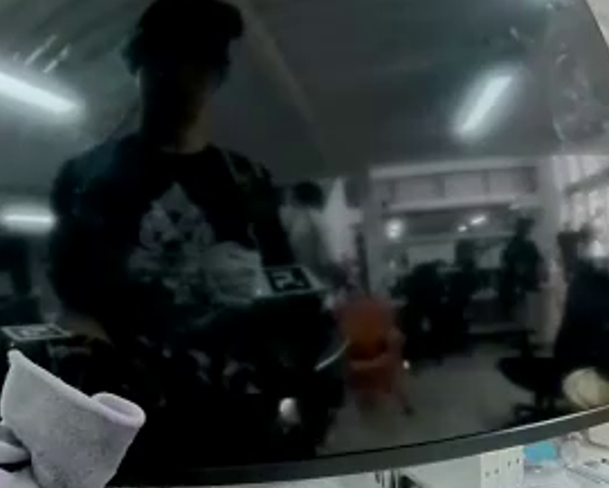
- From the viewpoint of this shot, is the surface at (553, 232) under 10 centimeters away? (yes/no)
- No.
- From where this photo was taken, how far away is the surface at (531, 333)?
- The surface at (531, 333) appears at a camera distance of 19.6 centimeters.
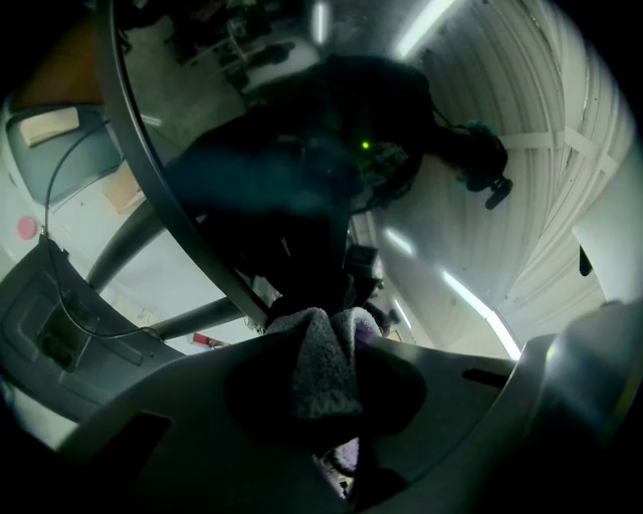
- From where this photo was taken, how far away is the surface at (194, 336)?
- The surface at (194, 336) appears at a camera distance of 70.3 centimeters.
